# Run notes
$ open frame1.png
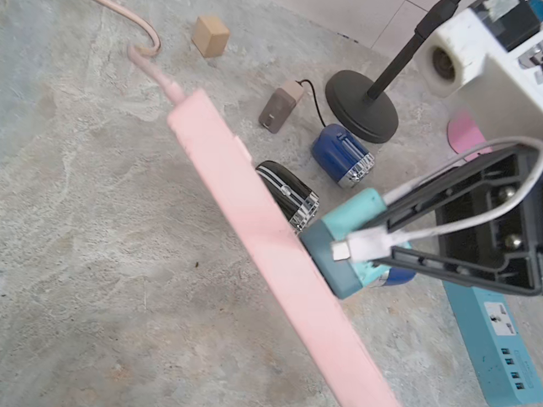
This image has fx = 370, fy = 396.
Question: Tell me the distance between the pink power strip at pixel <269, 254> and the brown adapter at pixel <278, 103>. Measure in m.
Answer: 0.24 metres.

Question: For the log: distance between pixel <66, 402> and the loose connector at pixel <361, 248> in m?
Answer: 0.19 metres.

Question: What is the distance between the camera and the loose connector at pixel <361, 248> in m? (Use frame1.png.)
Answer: 0.19 metres.

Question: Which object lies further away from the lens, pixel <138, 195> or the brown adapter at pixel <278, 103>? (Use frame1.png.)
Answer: The brown adapter at pixel <278, 103>.

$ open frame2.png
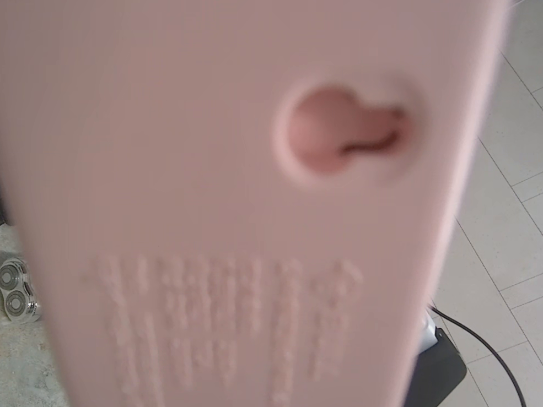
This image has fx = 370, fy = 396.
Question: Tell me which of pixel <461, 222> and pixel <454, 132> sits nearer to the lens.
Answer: Pixel <454, 132>.

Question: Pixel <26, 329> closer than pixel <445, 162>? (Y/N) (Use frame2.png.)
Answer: N.

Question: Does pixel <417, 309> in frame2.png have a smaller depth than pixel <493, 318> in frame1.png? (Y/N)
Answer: Y.

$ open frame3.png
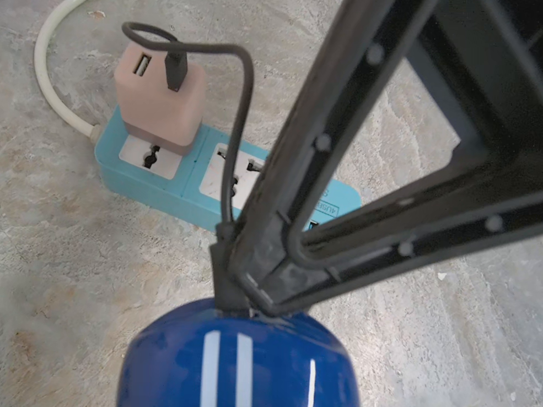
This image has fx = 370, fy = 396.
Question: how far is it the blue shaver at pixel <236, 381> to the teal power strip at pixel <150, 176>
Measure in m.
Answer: 0.16 metres.

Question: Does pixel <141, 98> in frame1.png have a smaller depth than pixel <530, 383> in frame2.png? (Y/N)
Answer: Y.

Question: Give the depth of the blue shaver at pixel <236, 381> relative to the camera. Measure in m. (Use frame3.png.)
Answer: 0.07 metres.

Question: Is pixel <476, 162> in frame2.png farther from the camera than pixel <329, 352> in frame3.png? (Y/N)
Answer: Y.

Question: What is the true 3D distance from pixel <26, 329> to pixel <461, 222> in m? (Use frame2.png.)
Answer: 0.84 metres.

